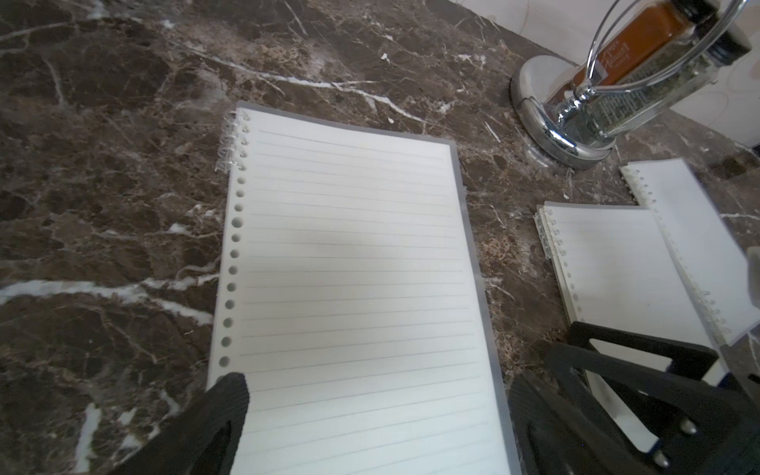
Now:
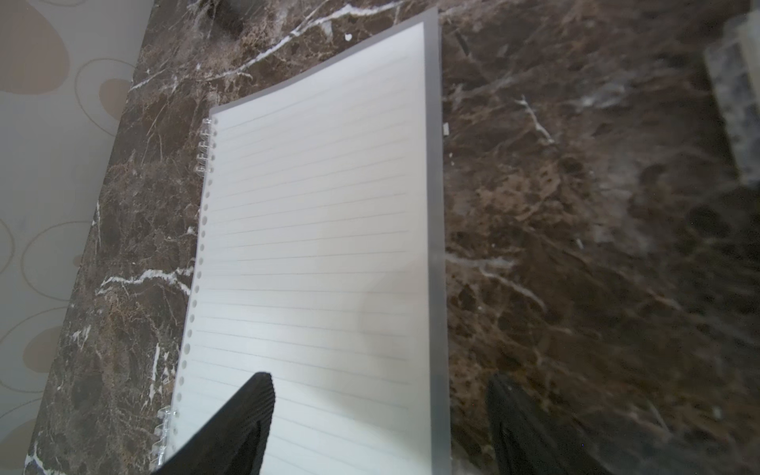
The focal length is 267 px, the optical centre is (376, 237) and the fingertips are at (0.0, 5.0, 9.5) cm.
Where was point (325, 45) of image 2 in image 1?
[371, 114]
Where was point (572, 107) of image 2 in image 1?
[508, 215]
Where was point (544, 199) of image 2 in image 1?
[506, 252]
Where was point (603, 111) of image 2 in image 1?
[517, 220]
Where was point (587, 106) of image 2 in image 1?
[512, 216]
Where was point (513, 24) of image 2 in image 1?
[482, 168]
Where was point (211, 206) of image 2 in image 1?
[248, 208]
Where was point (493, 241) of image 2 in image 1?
[492, 269]
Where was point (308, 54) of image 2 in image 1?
[354, 112]
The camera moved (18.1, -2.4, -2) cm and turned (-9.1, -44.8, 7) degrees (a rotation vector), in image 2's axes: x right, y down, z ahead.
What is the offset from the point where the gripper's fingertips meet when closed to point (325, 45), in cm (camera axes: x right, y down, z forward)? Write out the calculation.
Match in image 1: (371, 114)
Lens distortion: small
Corrected for the turn = (371, 114) rotated by (9.1, 44.8, -7) degrees = (616, -18)
Shift in x = 616 - 325 = 291 px
Pixels from centre = 616 - 376 = 240 px
Depth = (focal length × move right - pixels from centre × move ahead) / shift = (267 × 18.1 - 240 × (-2)) / 291 = (4832.7 - (-480)) / 291 = 5312.7 / 291 = 18.3 cm
Right of the camera ≈ -3.5 cm
Down from the camera ≈ -12.4 cm
Offset = (right, down, depth) - fingertips = (-3.5, -12.4, 18.3) - (0.0, 5.0, 9.5) = (-3.5, -17.4, 8.8) cm
Would closing now pinch that exact spot? no
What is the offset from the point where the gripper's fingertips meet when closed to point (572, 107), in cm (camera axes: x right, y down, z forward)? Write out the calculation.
Match in image 1: (508, 215)
Lens distortion: small
Corrected for the turn = (508, 215) rotated by (9.1, 44.8, -7) degrees = (1180, 7)
Shift in x = 1180 - 572 = 608 px
Pixels from centre = 1180 - 376 = 804 px
Depth = (focal length × move right - pixels from centre × move ahead) / shift = (267 × 18.1 - 804 × (-2)) / 608 = (4832.7 - (-1608)) / 608 = 6440.7 / 608 = 10.6 cm
Right of the camera ≈ 7.8 cm
Down from the camera ≈ -4.8 cm
Offset = (right, down, depth) - fingertips = (7.8, -4.8, 10.6) - (0.0, 5.0, 9.5) = (7.8, -9.8, 1.1) cm
Would closing now pinch that exact spot? no
